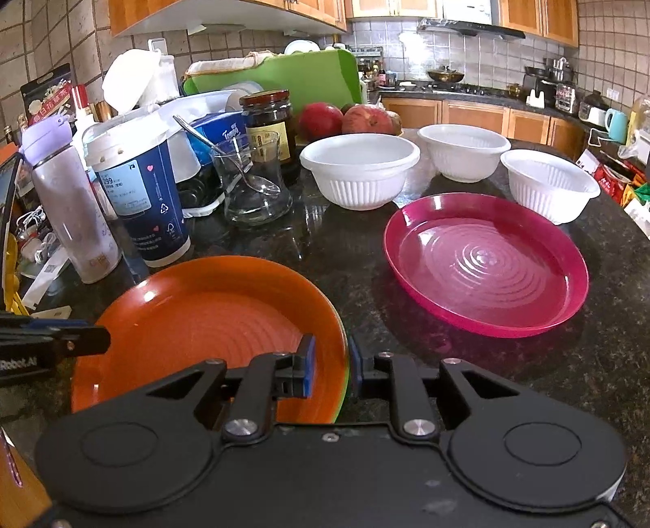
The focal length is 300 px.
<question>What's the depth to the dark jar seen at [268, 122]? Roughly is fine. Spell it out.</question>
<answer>thirty-four centimetres</answer>
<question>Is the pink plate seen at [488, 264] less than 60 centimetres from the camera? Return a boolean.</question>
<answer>true</answer>
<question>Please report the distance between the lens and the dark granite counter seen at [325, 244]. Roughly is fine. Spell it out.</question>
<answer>twenty-nine centimetres</answer>
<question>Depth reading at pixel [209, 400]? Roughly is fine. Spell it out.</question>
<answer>seven centimetres</answer>
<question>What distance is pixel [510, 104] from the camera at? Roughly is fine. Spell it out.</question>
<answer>one hundred ninety-one centimetres</answer>
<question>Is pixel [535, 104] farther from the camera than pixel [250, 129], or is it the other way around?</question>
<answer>pixel [535, 104]</answer>
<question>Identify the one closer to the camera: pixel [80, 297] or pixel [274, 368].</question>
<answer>pixel [274, 368]</answer>
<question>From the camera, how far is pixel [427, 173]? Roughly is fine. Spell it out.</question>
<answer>forty centimetres</answer>
